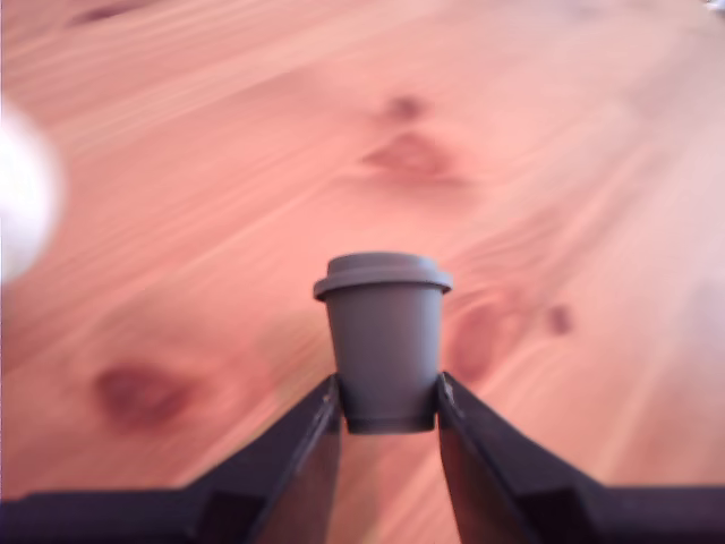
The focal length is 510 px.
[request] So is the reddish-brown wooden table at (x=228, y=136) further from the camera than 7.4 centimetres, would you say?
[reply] Yes
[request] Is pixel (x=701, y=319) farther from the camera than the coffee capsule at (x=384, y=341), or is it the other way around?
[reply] Pixel (x=701, y=319)
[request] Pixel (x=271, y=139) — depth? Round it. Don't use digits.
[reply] Eighteen centimetres
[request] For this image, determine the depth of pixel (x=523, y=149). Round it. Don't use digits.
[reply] Twenty-three centimetres
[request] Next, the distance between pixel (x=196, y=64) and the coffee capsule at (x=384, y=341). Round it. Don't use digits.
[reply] Thirteen centimetres
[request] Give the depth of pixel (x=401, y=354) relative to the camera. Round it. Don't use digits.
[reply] Eleven centimetres
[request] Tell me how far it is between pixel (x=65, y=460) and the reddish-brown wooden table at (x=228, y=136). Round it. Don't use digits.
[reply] Eleven centimetres
